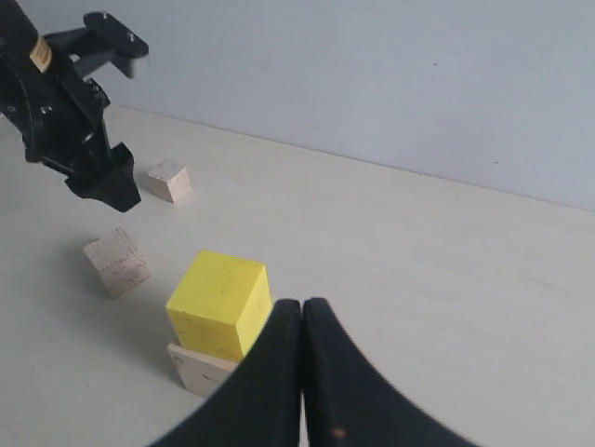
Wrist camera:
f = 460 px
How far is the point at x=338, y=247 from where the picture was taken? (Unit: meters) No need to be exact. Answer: 0.57 meters
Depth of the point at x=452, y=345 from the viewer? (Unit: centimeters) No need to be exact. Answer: 47 centimeters
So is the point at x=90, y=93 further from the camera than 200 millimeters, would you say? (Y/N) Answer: Y
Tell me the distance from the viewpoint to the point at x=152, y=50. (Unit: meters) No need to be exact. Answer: 0.73 meters
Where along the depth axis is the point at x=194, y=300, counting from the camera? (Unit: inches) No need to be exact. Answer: 14 inches
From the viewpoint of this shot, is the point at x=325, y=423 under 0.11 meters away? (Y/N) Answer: Y
